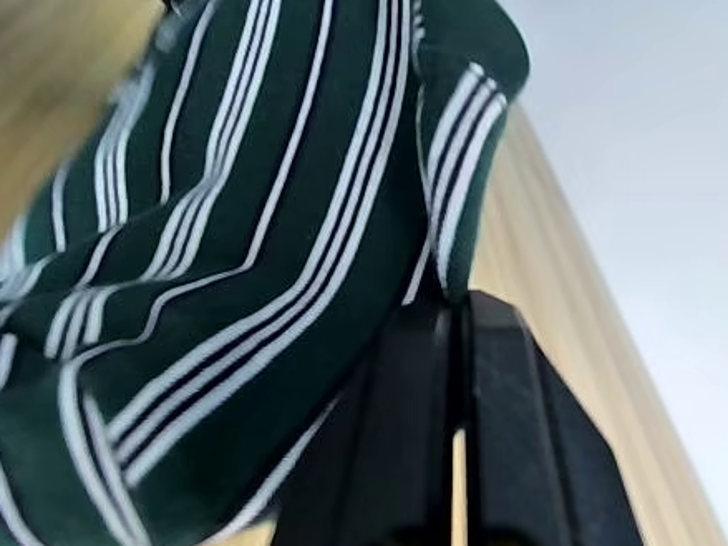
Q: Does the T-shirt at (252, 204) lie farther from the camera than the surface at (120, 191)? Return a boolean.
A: false
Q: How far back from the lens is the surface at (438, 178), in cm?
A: Approximately 9.8 cm.
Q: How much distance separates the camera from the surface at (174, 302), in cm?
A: 11.4 cm, roughly.
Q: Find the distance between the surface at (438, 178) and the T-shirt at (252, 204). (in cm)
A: Looks like 5.7 cm.
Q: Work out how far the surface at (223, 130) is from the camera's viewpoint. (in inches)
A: 6.0 in, roughly.
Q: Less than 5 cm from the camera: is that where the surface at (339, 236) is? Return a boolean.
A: false
